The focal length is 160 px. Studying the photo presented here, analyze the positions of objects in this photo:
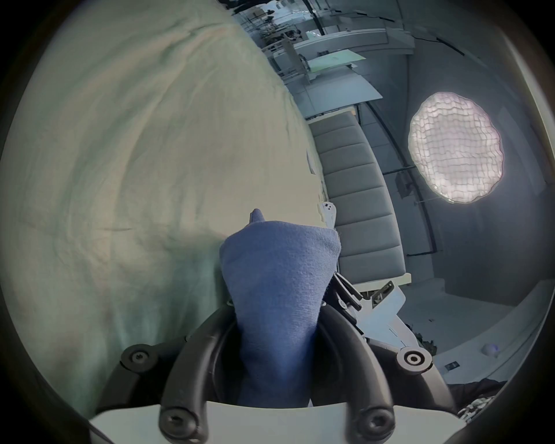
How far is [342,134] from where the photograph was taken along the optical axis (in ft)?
2.983

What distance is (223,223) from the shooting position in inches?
6.21

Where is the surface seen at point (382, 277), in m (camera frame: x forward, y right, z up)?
(0.666, 0.507, -0.266)

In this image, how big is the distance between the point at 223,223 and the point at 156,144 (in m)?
0.097

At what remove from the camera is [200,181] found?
13.8cm

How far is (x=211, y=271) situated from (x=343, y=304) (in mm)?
146

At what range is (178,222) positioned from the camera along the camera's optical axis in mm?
111

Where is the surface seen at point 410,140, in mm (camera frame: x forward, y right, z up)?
(918, 1059, 658)

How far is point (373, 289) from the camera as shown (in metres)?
0.656

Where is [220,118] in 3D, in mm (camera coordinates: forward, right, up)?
(179, -74, 136)

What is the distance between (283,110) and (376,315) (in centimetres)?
63.3

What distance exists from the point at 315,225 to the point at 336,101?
2777 millimetres

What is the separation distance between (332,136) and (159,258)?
1119 millimetres

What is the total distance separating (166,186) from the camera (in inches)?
4.14

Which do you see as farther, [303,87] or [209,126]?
[303,87]

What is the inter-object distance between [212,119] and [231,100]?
8.3cm

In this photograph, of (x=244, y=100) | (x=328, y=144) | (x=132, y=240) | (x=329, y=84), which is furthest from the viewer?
(x=329, y=84)

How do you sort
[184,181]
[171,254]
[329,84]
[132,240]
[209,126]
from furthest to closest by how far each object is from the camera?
[329,84] > [209,126] > [184,181] > [171,254] > [132,240]

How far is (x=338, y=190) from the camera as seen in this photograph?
2.818ft

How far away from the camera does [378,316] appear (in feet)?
0.461

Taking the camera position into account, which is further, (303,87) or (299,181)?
(303,87)

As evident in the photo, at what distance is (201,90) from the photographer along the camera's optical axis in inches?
5.78

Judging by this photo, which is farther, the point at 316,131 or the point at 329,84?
the point at 329,84
